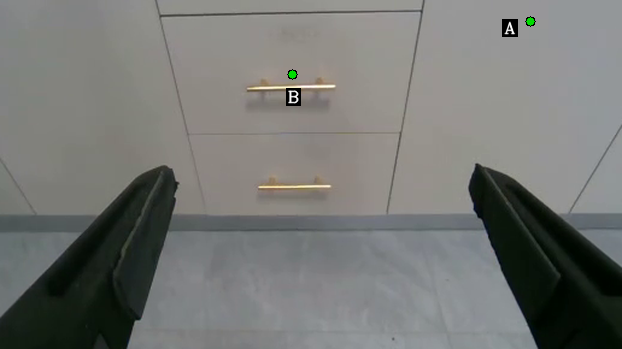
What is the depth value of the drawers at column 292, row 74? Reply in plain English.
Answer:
The depth of the drawers at column 292, row 74 is 71 centimetres.
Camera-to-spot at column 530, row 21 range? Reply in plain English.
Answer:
The camera sees the spot at column 530, row 21 at a depth of 66 centimetres.
